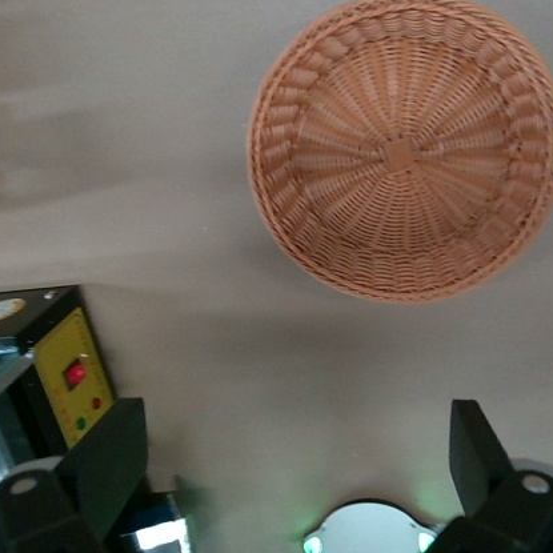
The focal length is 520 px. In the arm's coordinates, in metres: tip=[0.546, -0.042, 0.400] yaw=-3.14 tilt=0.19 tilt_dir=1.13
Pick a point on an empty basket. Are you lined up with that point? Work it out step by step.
Empty basket: pixel (407, 145)
Where the gripper would land: (357, 167)
Error right in the picture ≈ 0.049 m
Error up in the picture ≈ 0.023 m
Picture right, in the arm's axes = (cos(yaw), sin(yaw)) = (cos(-3.14), sin(-3.14)) = (-1.000, -0.002)
Picture up, in the arm's axes = (-sin(yaw), cos(yaw)) = (0.002, -1.000)
Move = error right * picture right + error up * picture up = 0.049 * (-1.000, -0.002) + 0.023 * (0.002, -1.000) = (-0.049, -0.023) m
Target = tip + move = (0.546, -0.042) + (-0.049, -0.023) = (0.497, -0.065) m
Distance to move = sqrt((-0.049)^2 + (-0.023)^2) = 0.054 m
Lined up (within 0.02 m)? 0.054 >= 0.02, so no
